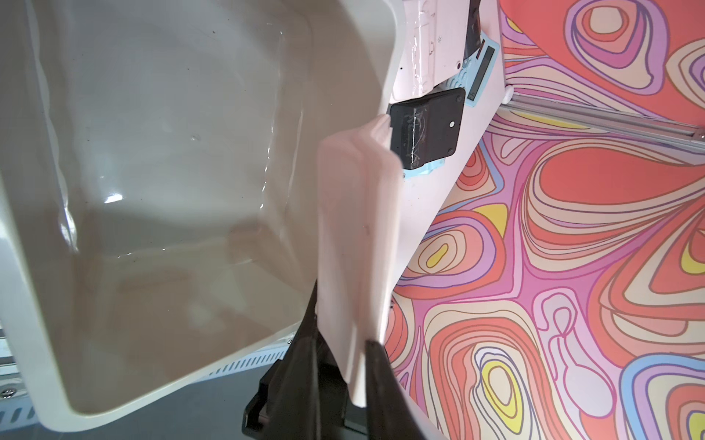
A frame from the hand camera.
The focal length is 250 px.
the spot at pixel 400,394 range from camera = 0.07 m
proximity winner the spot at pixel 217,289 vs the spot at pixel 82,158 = the spot at pixel 82,158
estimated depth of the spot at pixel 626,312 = 0.55 m
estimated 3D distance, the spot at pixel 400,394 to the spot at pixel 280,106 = 0.30 m
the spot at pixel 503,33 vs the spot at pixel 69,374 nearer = the spot at pixel 69,374
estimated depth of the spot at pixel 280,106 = 0.29 m
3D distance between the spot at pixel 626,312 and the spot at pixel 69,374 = 0.90 m
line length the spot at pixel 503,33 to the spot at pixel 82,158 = 0.81 m
